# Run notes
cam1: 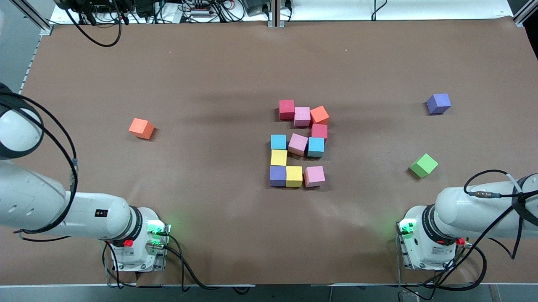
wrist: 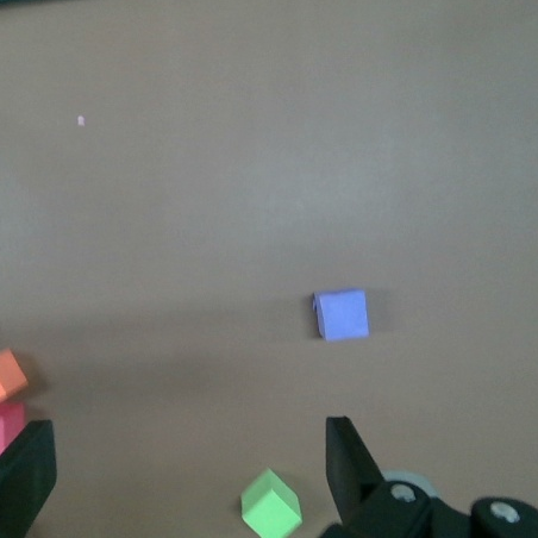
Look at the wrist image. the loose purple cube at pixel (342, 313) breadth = 68 millimeters.
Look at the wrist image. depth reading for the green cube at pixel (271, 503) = 634 millimeters.
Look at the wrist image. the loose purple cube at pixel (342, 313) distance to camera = 620 millimeters.
